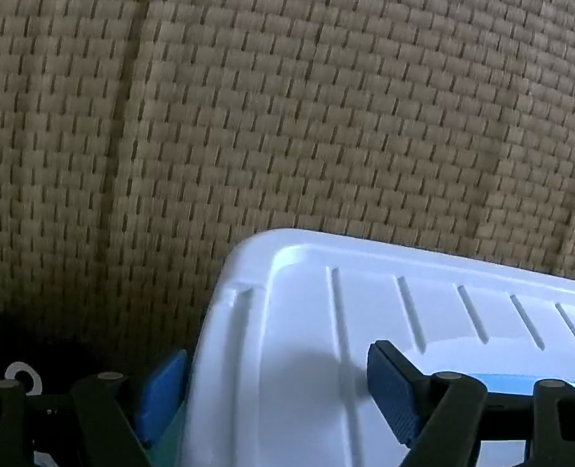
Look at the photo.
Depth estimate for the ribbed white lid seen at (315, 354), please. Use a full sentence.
The depth of the ribbed white lid seen at (315, 354) is 16.1 centimeters.
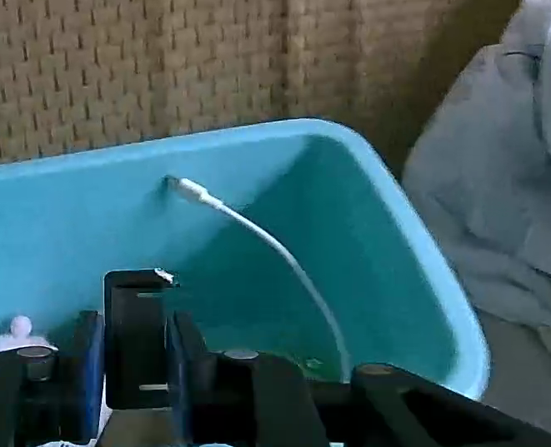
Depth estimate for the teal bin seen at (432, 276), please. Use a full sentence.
The depth of the teal bin seen at (432, 276) is 26.1 centimeters.
